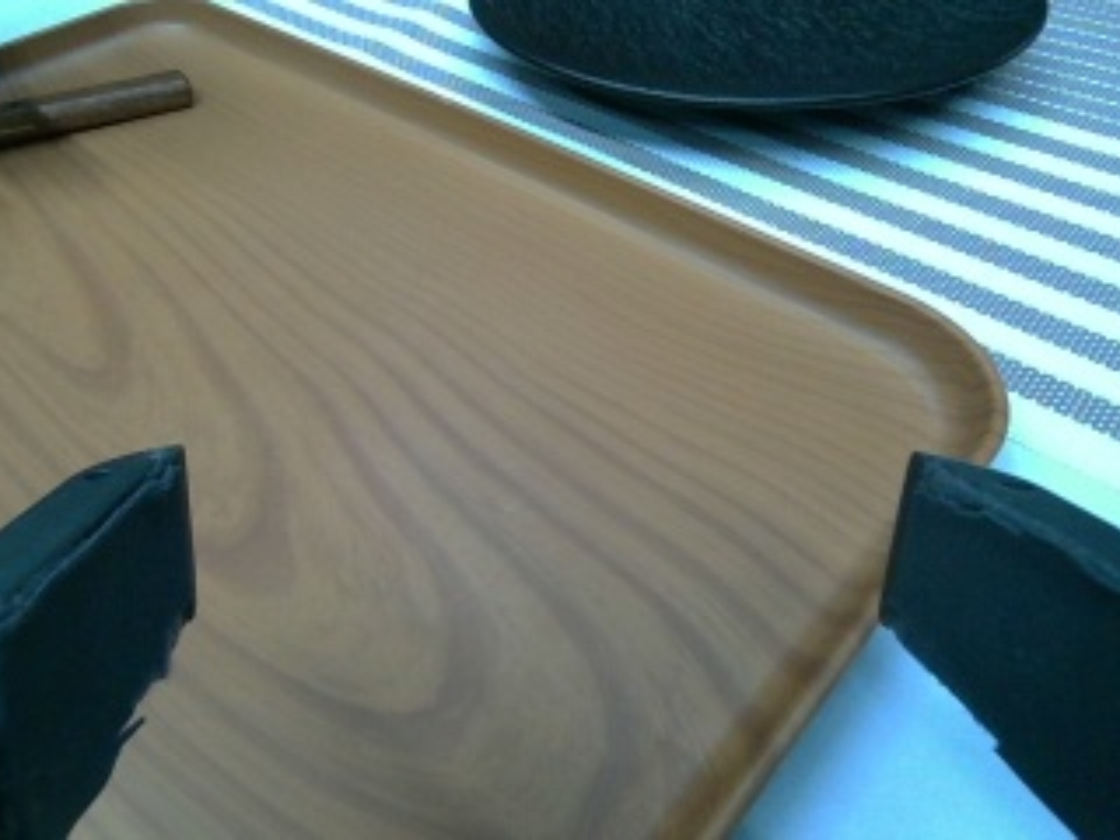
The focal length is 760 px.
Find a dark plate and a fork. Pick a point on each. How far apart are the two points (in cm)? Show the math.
Dark plate: pixel (712, 54), depth ≈ 28.5 cm
Fork: pixel (26, 120), depth ≈ 27.7 cm
Gap in the image plane ≈ 25.6 cm
Depth gap = 28.5 - 27.7 = 0.8 cm
Straight-line distance = sqrt(gap in the image plane^2 + depth gap^2) = sqrt(25.6^2 + 0.8^2) = 25.6 cm
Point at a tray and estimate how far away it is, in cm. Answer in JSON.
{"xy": [547, 411], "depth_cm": 17.7}
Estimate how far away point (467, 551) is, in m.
0.15
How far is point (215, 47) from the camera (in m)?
0.33
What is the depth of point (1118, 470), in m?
0.16
